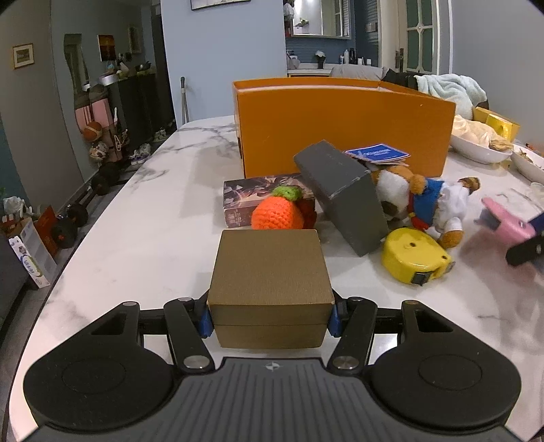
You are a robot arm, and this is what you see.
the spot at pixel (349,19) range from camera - 70.6 inches
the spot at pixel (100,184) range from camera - 74.9 inches
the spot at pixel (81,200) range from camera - 72.6 inches
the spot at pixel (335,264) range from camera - 7.7 inches
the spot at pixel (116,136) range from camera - 87.6 inches
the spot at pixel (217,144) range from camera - 17.5 inches
